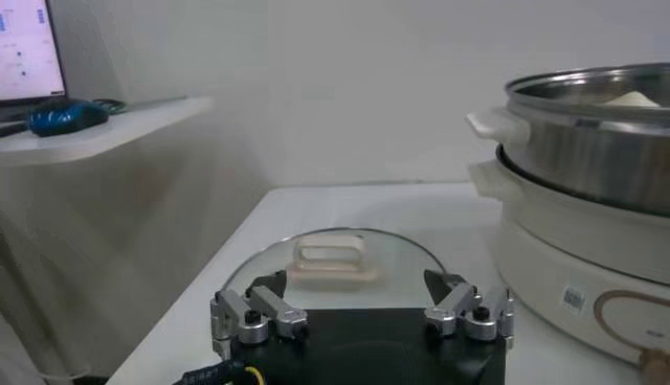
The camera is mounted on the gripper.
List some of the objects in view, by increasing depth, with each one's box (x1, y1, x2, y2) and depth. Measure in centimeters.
stainless steel steamer pot: [467, 63, 670, 217], 27.2 cm
white electric cooker: [470, 151, 670, 363], 27.5 cm
blue computer mouse: [26, 99, 109, 137], 38.8 cm
glass pot lid: [223, 228, 446, 309], 40.4 cm
laptop: [0, 0, 67, 123], 62.4 cm

